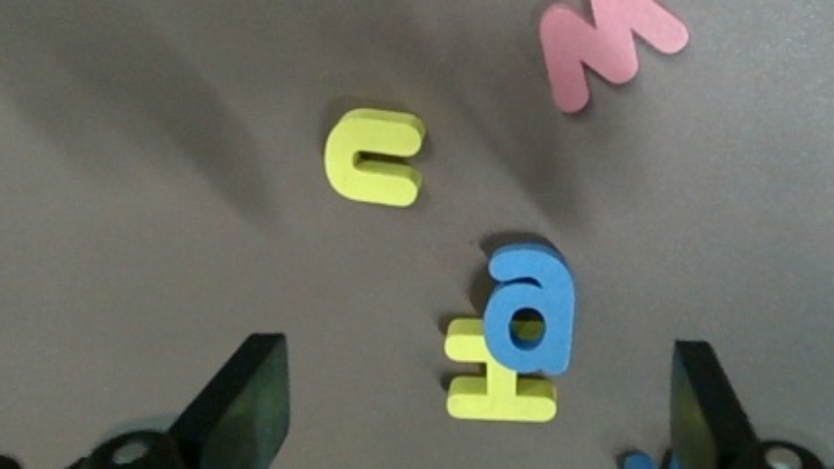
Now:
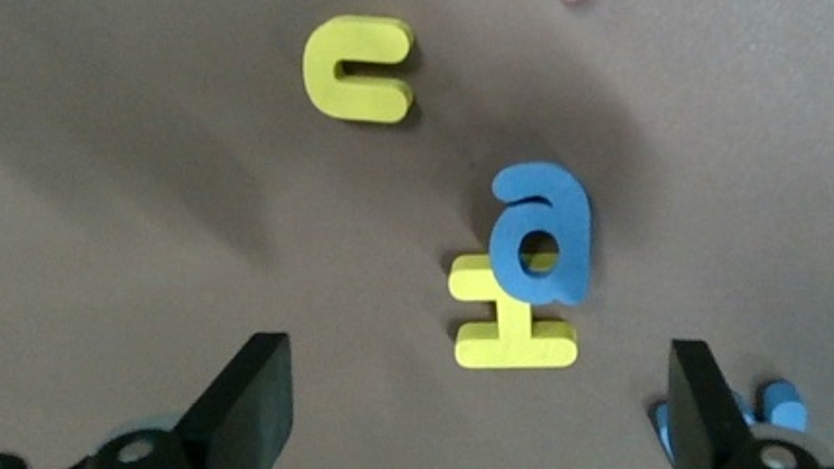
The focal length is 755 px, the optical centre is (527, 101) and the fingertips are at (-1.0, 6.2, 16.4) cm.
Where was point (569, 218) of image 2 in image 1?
[556, 299]
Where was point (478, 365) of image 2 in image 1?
[466, 416]
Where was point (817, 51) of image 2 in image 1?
[785, 163]
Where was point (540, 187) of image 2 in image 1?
[531, 269]
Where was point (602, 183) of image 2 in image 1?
[586, 267]
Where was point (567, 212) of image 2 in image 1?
[554, 293]
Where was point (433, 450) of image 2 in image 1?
out of view
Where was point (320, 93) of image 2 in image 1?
[339, 178]
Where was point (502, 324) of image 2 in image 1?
[491, 382]
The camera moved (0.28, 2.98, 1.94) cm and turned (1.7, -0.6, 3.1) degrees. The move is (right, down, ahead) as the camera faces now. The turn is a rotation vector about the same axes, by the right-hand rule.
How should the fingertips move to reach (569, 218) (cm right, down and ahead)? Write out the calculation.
Match in image 1: (556, 299)
Lens distortion: small
Without the rotation = (556, 299) rotated by (-1.7, 0.6, -3.1) degrees = (576, 321)
Shift in y = 321 - 218 = 103 px
Pixels from centre = 321 - 101 = 220 px
Depth = (focal length · move down - pixels from centre · move ahead) / shift = (755 · 2.98 - 220 · 1.94) / 103 = (2249.9 - 426.8) / 103 = 1823.1 / 103 = 17.7 cm
Right of the camera = (x - centre x) · depth / focal length = (569 - 527) · 17.7 / 755 = 1.0 cm
Down from the camera = (y - centre y) · depth / focal length = (218 - 101) · 17.7 / 755 = 2.7 cm
From the fingertips = (right, down, depth) - fingertips = (1.0, 2.7, 17.7) - (-1.0, 6.2, 16.4) = (2.0, -3.5, 1.3) cm
Would the fingertips close on that exact spot? no
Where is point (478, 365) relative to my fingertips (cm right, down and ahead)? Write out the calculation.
Match in image 1: (466, 416)
Lens distortion: small
Without the rotation = (466, 416) rotated by (-1.7, 0.6, -3.1) degrees = (491, 445)
Shift in y = 445 - 365 = 80 px
Pixels from centre = 445 - 101 = 344 px
Depth = (focal length · move down - pixels from centre · move ahead) / shift = (755 · 2.98 - 344 · 1.94) / 80 = (2249.9 - 667.36) / 80 = 1582.54 / 80 = 19.8 cm
Right of the camera = (x - centre x) · depth / focal length = (478 - 527) · 19.8 / 755 = -1.3 cm
Down from the camera = (y - centre y) · depth / focal length = (365 - 101) · 19.8 / 755 = 6.9 cm
From the fingertips = (right, down, depth) - fingertips = (-1.3, 6.9, 19.8) - (-1.0, 6.2, 16.4) = (-0.3, 0.7, 3.4) cm
Would the fingertips close on that exact spot? no
